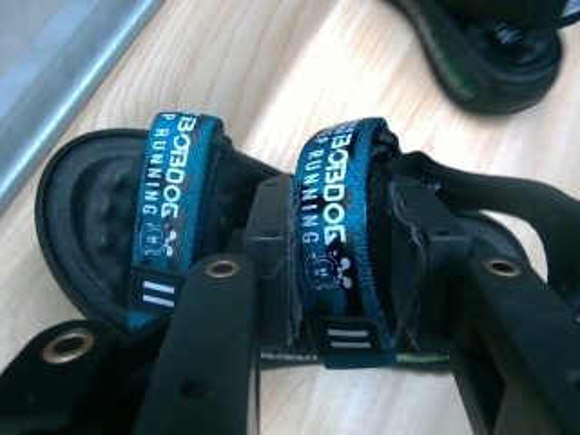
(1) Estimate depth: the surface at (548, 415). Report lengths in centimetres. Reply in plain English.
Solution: 4.6 cm or so.
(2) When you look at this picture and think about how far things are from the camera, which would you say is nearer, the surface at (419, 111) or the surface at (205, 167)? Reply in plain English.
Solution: The surface at (205, 167) is closer.
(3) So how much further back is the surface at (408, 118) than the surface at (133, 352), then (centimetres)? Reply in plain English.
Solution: 15.7 cm farther.
